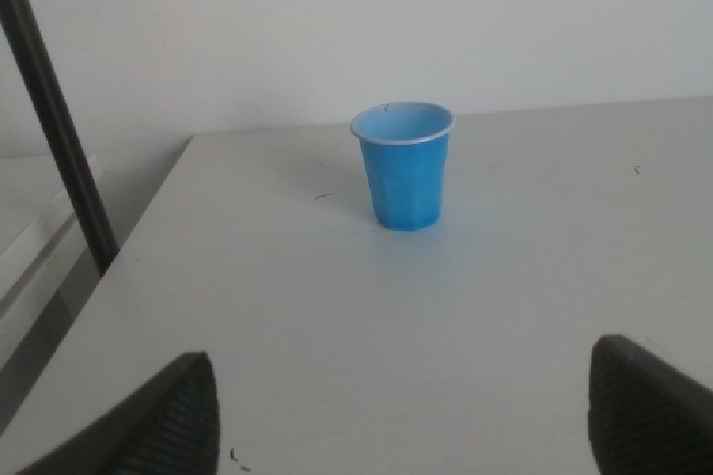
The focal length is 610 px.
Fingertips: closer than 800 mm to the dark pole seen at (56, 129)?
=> Yes
